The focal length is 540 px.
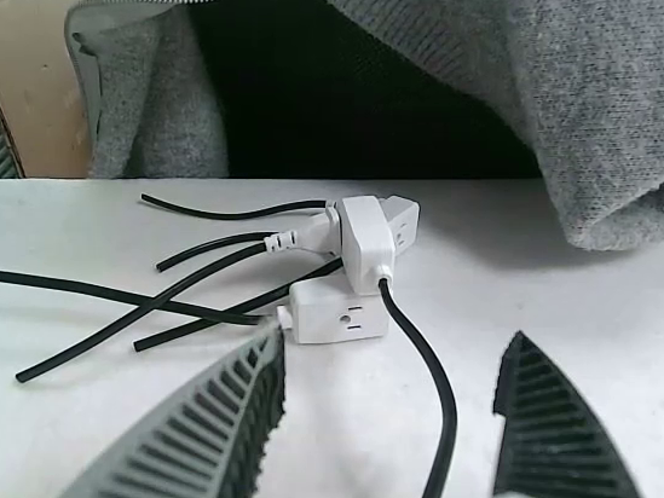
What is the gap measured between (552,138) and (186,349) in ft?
0.710

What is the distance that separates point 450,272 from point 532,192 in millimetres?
127

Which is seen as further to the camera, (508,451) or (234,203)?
(234,203)

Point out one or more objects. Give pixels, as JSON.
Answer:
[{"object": "black cord", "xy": [449, 405]}]

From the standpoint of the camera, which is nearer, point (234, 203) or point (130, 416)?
point (130, 416)

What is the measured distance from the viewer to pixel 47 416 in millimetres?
231

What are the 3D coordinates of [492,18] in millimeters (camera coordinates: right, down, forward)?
(90, -130, 309)

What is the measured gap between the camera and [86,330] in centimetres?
27.4

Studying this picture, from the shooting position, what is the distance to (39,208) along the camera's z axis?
368 millimetres

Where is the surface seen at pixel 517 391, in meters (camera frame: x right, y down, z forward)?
(0.036, 0.028, 0.109)

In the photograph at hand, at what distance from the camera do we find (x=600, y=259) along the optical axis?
1.124ft

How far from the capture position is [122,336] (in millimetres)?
272

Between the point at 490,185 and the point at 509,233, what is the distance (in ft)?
0.214

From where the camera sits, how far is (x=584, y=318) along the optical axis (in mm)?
297

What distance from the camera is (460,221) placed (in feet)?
1.221

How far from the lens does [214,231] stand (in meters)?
0.351

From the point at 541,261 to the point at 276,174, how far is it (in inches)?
9.10

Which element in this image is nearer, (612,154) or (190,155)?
(612,154)
